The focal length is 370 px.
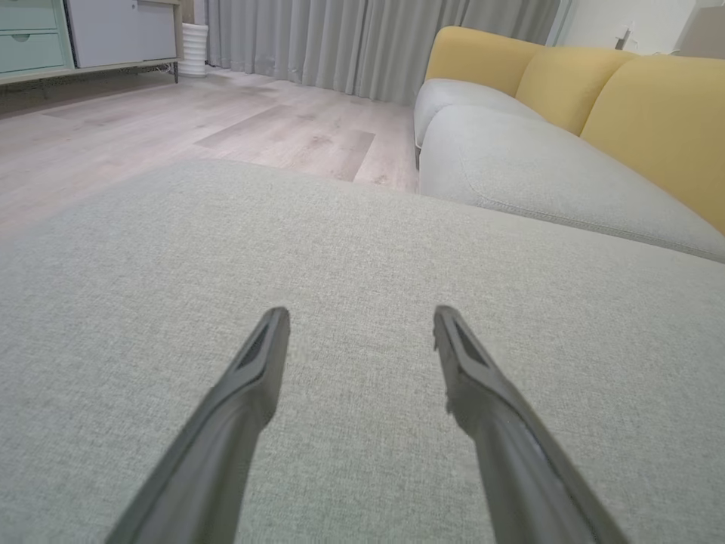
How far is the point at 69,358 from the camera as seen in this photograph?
0.634ft

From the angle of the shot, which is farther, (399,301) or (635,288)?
(635,288)

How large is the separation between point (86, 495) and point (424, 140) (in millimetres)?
1634

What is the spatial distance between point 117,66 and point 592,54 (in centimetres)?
241.6

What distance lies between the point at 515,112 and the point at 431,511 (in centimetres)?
174.7

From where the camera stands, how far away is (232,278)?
26.3cm

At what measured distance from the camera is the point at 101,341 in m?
0.20

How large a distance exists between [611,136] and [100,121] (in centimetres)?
212.4

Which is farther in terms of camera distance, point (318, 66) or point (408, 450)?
point (318, 66)

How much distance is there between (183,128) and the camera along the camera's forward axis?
1.79 m

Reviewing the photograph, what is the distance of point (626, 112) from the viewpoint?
4.057 feet

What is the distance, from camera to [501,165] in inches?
30.05

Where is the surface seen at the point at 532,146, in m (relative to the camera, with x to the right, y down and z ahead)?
(0.422, -0.311, 0.926)

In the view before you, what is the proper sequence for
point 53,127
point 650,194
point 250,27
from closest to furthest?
point 650,194
point 53,127
point 250,27

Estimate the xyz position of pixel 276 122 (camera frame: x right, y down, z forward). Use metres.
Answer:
(-0.501, -0.872, 2.176)

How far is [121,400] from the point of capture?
0.591 ft

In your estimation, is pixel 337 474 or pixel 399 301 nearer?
pixel 337 474

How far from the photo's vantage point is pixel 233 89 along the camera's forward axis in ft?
9.14

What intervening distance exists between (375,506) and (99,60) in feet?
8.34

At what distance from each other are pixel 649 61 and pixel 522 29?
7.704 ft

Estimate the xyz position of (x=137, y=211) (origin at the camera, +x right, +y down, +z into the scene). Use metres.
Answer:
(-0.206, -0.056, 0.333)

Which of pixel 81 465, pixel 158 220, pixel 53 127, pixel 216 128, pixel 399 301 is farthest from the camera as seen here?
pixel 216 128

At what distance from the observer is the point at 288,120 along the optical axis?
88.70 inches
